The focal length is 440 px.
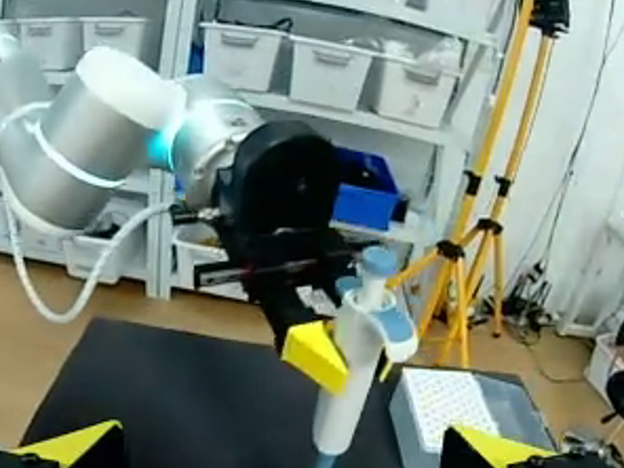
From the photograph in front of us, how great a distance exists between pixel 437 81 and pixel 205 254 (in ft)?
3.64

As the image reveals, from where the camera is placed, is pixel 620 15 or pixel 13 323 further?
pixel 620 15

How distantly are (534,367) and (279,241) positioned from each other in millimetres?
2167

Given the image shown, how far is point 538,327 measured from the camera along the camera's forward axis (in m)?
2.32

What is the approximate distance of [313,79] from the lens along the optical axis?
4.843 ft

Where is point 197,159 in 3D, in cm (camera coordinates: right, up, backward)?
(-9.1, 6.1, -34.4)

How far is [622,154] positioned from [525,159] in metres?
0.72

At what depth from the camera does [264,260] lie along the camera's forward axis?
0.900 ft

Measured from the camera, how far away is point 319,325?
24.0cm

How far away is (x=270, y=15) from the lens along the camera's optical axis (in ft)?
6.03

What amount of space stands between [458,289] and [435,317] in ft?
2.08

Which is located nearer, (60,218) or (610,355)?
(60,218)

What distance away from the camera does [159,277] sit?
1835mm

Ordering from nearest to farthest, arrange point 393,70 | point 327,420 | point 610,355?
point 327,420 < point 393,70 < point 610,355

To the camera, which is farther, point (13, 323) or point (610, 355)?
point (610, 355)

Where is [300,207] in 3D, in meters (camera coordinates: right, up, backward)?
(-0.008, 0.017, -0.290)

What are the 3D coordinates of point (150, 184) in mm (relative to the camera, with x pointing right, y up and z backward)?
(-640, 206, -1691)

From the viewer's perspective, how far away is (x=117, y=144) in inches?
13.13

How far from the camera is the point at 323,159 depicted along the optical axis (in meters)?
0.28

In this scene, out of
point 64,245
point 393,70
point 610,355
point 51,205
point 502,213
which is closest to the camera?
point 51,205

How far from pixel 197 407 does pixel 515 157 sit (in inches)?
66.76

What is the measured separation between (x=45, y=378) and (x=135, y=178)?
870 millimetres

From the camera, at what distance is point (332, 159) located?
27.9 cm
